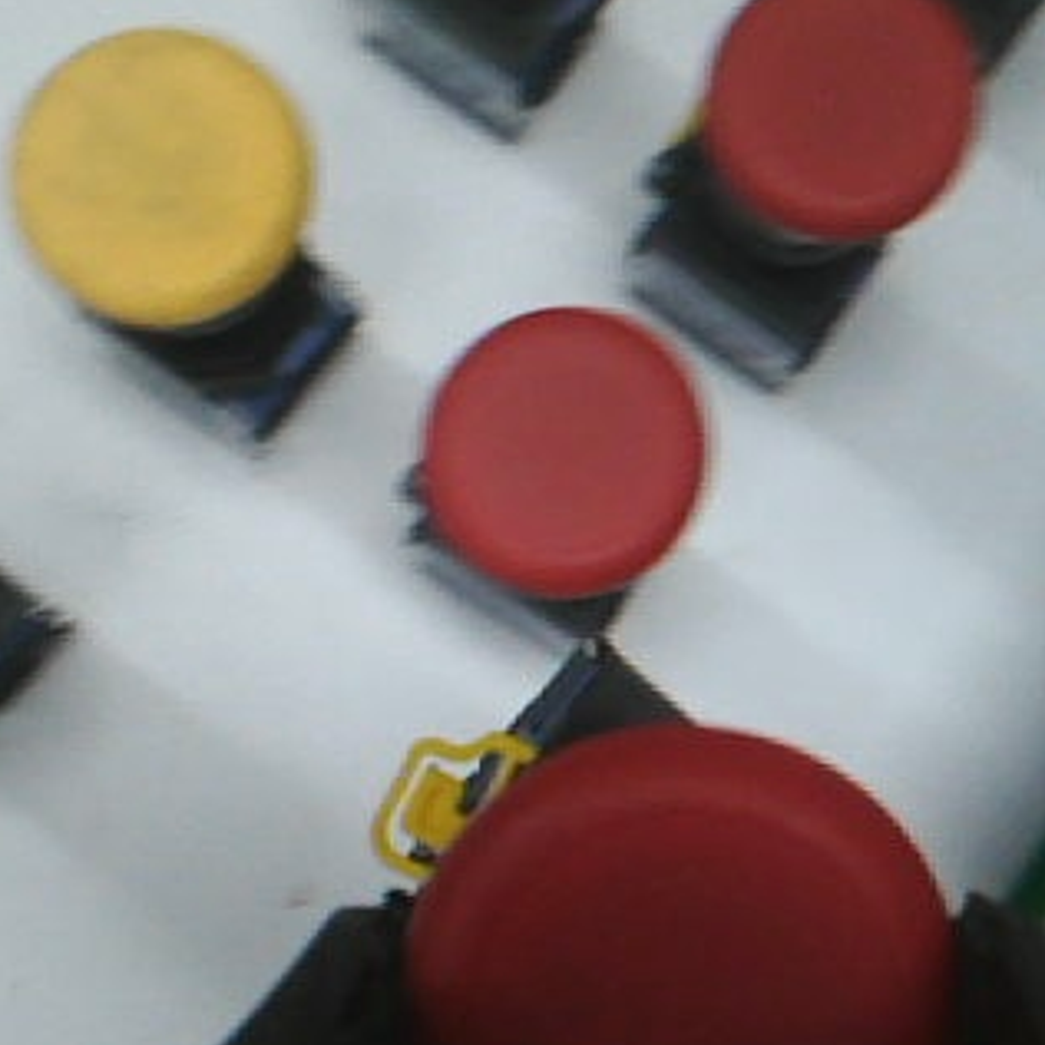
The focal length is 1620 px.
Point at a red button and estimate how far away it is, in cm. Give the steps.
Pixel: (682, 947)
Endpoints: (415, 1011), (947, 1011)
Span in the image = 947 - 415 = 532 px
Real span ≈ 3.8 cm
Distance from the camera = focal length * real span / span in the image = 1620 * 3.8 / 532 = 11.6 cm
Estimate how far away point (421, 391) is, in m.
0.28
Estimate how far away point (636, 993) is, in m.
0.11
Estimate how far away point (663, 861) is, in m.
0.11
